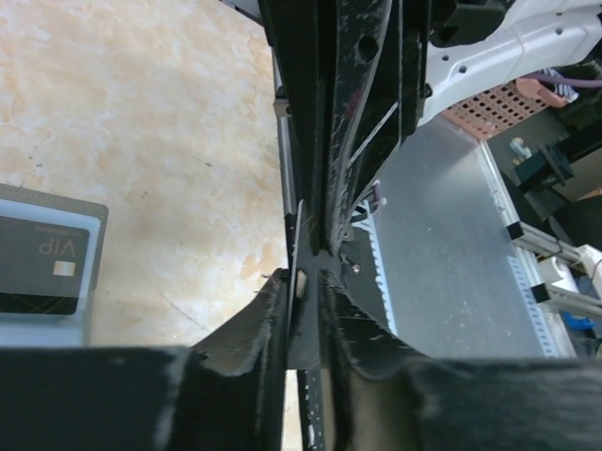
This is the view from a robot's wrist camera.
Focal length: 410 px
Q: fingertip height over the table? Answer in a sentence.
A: The fingertips are 176 millimeters off the table.
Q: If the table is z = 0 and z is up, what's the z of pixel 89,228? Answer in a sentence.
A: Relative to the table, the height of pixel 89,228 is 30 millimeters.
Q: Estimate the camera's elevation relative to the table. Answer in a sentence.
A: The lens's height over the table is 284 millimeters.
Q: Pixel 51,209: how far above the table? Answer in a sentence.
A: Relative to the table, the height of pixel 51,209 is 32 millimeters.
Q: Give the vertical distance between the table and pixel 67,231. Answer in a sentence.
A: Pixel 67,231 is 29 millimeters above the table.
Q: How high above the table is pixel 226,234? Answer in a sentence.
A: Pixel 226,234 is 0 millimeters above the table.
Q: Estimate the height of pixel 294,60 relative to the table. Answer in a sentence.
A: Measured up from the table, pixel 294,60 is at 206 millimeters.
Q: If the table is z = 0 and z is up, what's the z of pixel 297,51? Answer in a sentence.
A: Measured up from the table, pixel 297,51 is at 209 millimeters.
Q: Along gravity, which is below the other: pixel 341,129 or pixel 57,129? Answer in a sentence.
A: The one that's lower is pixel 57,129.
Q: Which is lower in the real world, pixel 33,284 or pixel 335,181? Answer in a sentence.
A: The one that's lower is pixel 33,284.
